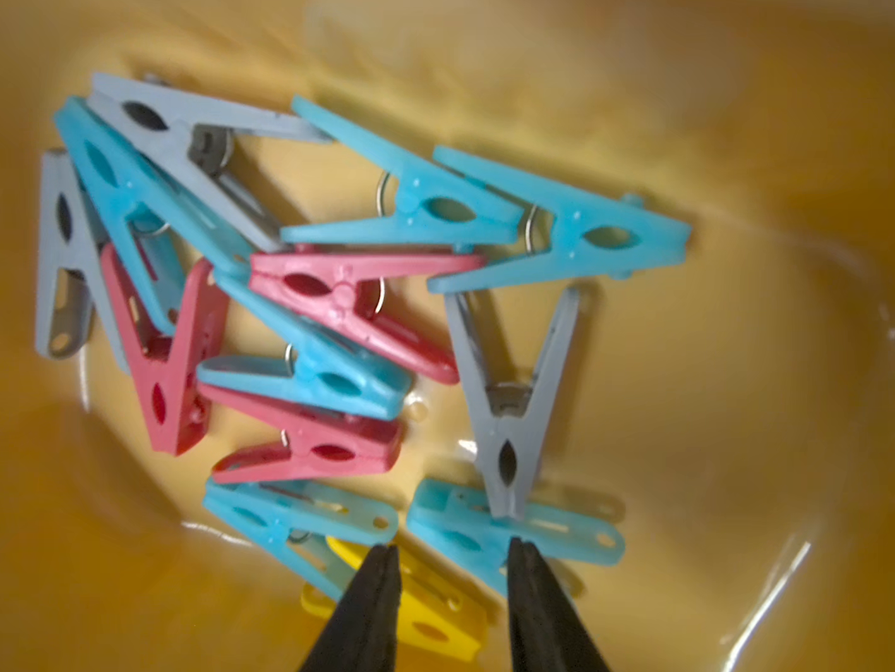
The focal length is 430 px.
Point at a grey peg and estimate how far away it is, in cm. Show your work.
Pixel: (69, 226)
Edge pixels: (47, 152), (80, 347)
Size in the image = √((80 − 47)² + (347 − 152)²) = 198 px
Actual size ≈ 5.2 cm
Depth = focal length × actual size / size in the image = 430 × 5.2 / 198 = 11.3 cm
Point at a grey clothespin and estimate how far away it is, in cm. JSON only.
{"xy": [508, 408], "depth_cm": 10.6}
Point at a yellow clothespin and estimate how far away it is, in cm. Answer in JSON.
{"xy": [440, 619], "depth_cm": 12.2}
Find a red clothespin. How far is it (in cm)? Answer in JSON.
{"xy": [162, 358], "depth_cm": 11.4}
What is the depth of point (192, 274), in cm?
10.5
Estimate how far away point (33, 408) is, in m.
0.13
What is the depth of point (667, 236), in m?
0.09
